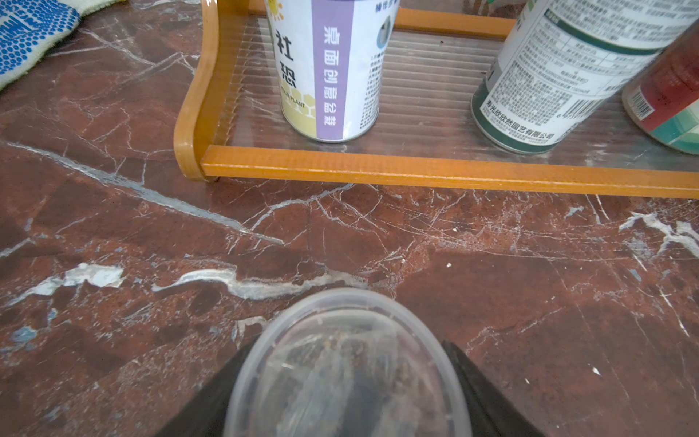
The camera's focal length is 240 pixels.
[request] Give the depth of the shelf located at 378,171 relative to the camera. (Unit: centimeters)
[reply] 15.8 cm
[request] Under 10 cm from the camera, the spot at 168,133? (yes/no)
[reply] no
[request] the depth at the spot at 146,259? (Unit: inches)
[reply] 5.9 in
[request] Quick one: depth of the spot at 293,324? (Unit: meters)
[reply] 0.080 m
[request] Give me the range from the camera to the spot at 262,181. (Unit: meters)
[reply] 0.177 m
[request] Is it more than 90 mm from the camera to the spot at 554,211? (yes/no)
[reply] yes
